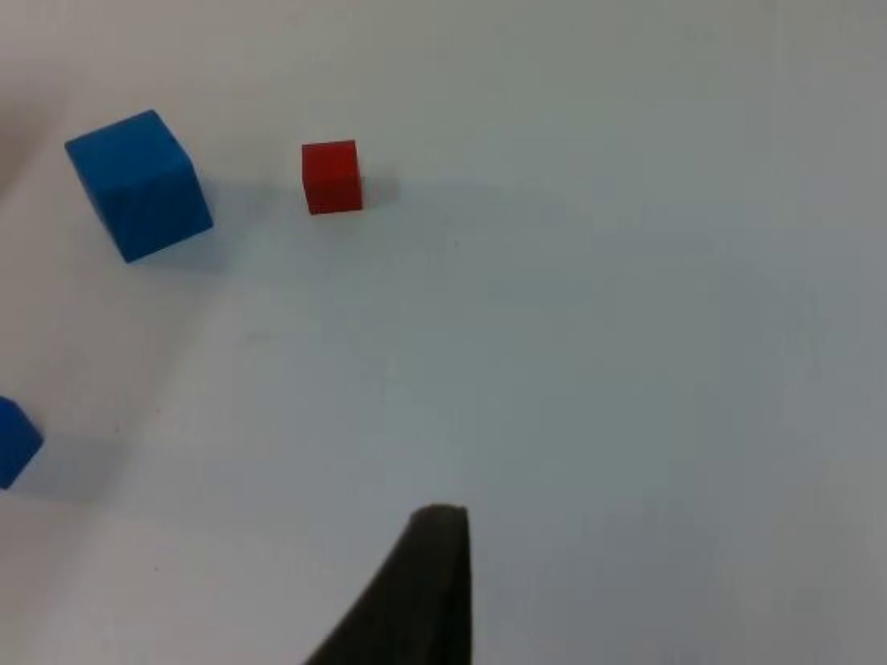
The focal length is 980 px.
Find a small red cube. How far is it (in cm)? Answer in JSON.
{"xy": [333, 179], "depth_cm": 53.1}
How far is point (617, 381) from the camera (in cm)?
47.9
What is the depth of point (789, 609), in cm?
40.6
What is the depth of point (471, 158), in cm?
58.2
